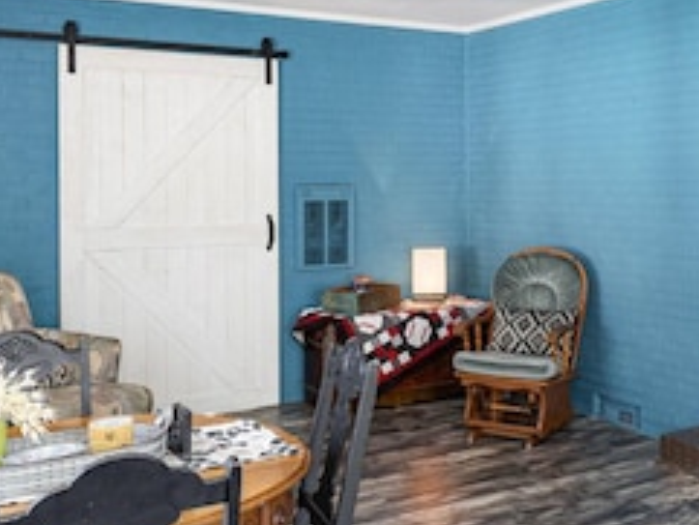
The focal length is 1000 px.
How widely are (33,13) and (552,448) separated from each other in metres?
3.82

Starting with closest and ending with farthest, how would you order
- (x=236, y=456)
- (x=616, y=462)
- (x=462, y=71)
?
(x=236, y=456)
(x=616, y=462)
(x=462, y=71)

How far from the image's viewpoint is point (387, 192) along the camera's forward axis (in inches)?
276

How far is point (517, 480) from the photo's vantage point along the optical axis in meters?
4.91

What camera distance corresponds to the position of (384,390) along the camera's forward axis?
6.34 metres

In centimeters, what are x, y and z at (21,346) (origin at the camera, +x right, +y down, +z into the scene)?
(-102, 26, 348)

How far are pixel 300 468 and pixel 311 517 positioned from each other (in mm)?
478

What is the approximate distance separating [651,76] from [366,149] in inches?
85.4

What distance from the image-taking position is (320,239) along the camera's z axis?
684 centimetres

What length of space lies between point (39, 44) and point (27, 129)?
19.1 inches

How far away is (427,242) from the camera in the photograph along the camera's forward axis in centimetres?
718

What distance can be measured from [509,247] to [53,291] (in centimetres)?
285

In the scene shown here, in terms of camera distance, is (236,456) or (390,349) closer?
(236,456)

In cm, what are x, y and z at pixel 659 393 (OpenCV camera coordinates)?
(177, 75, 555)

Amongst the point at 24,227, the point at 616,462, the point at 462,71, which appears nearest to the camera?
the point at 616,462

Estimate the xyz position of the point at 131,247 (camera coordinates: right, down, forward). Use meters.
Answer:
(-1.26, -0.10, 6.34)

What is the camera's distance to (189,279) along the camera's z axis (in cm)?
651

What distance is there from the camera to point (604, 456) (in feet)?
17.2

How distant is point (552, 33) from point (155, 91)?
8.16ft

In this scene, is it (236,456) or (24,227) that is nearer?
(236,456)

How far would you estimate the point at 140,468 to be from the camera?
1933 millimetres

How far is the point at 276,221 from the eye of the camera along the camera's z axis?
670cm

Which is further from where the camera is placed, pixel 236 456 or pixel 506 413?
pixel 506 413
